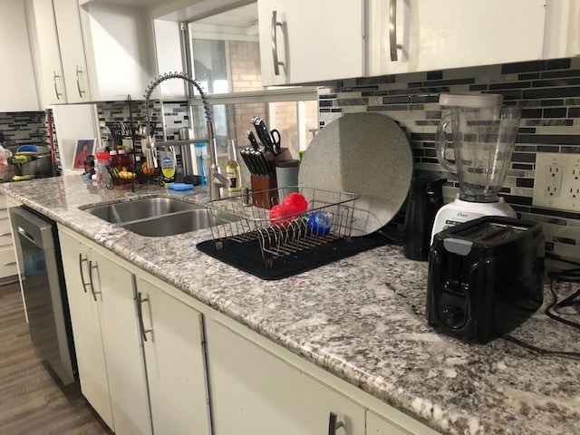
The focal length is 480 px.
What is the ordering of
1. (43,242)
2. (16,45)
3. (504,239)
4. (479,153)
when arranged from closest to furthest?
(504,239) → (479,153) → (43,242) → (16,45)

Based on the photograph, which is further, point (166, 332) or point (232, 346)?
point (166, 332)

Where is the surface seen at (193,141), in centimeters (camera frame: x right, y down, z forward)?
(-48, -37, 239)

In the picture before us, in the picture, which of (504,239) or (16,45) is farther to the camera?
(16,45)

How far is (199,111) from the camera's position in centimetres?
299

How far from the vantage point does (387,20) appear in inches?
42.8

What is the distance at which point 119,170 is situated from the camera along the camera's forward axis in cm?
280

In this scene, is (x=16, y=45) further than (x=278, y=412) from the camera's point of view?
Yes

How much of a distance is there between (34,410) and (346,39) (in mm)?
2212

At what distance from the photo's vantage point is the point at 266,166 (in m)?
1.98

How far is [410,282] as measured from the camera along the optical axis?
1202 mm

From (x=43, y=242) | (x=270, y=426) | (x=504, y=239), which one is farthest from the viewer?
(x=43, y=242)

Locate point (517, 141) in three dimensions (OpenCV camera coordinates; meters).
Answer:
(0.60, -0.20, 1.27)

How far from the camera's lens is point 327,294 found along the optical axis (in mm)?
1142

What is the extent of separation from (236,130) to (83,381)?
4.90 feet

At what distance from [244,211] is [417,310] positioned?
3.51ft

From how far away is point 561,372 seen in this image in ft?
2.58

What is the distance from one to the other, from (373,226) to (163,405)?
0.90 metres

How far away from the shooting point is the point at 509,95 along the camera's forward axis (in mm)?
1249

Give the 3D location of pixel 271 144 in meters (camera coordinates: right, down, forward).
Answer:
(-0.08, -0.31, 2.04)

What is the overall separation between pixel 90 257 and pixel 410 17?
1.49m

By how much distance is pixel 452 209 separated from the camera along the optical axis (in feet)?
3.82

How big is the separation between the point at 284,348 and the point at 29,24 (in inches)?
168
